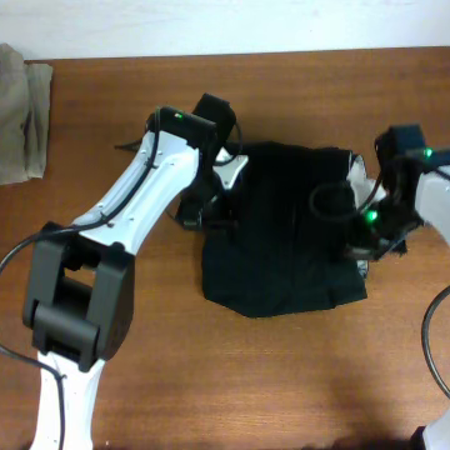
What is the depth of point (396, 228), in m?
0.748
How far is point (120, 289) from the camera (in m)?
0.507
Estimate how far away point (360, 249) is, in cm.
78.2
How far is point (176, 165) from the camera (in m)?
0.613
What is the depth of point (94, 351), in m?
0.543
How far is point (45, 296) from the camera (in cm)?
53.3
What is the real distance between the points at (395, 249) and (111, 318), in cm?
45.1
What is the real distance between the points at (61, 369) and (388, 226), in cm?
44.2
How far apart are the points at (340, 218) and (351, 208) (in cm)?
2.3
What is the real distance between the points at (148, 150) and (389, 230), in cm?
34.1
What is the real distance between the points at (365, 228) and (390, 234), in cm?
3.7
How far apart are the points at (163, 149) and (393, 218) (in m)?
0.317
